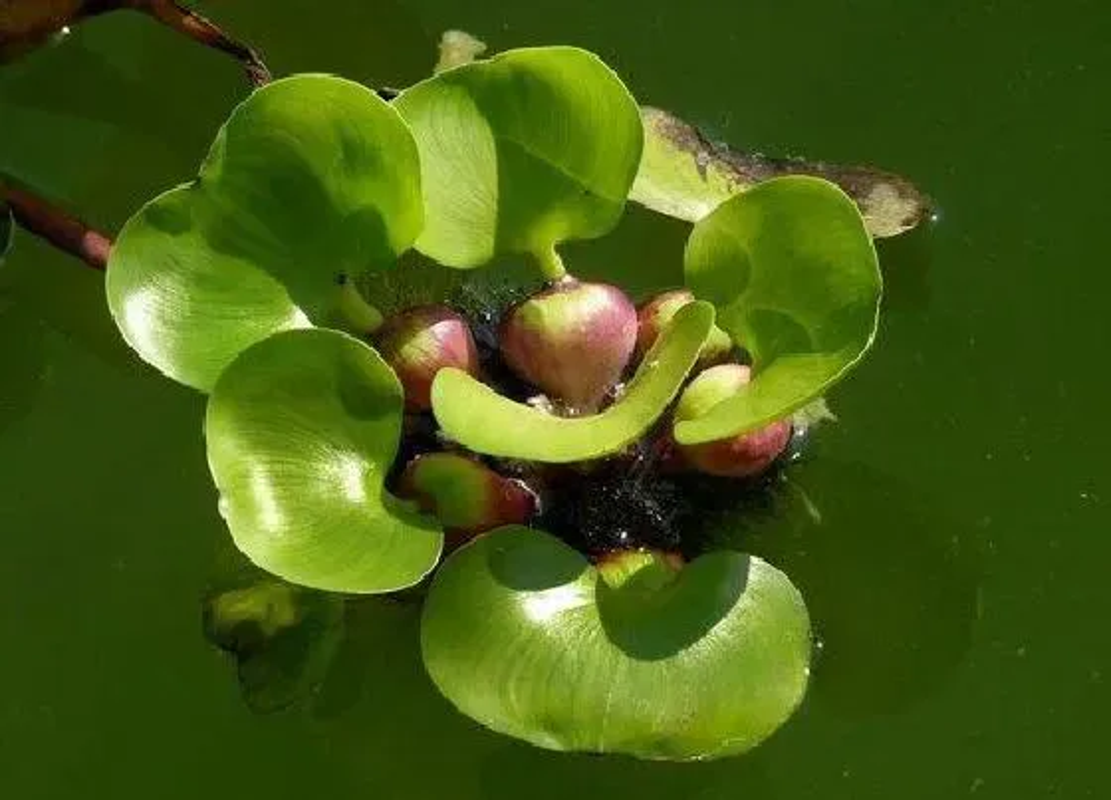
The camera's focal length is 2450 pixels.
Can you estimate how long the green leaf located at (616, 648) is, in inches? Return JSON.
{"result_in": 2.3}
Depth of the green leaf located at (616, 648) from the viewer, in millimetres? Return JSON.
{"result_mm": 370}
